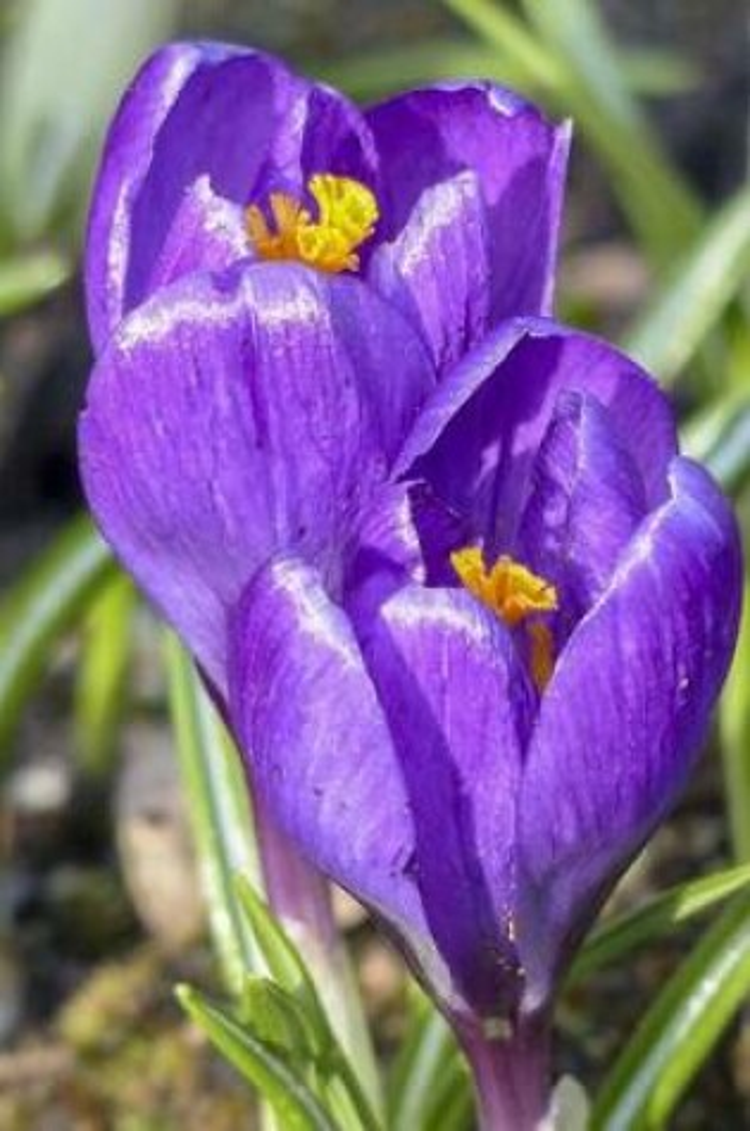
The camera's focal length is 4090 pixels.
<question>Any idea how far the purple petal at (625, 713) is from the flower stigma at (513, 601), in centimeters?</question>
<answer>1.3 centimeters.</answer>
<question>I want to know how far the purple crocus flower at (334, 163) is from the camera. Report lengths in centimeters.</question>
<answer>34.1 centimeters.</answer>
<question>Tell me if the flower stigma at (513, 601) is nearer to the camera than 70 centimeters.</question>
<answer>Yes.</answer>
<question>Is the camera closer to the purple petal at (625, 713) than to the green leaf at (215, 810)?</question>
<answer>Yes.</answer>
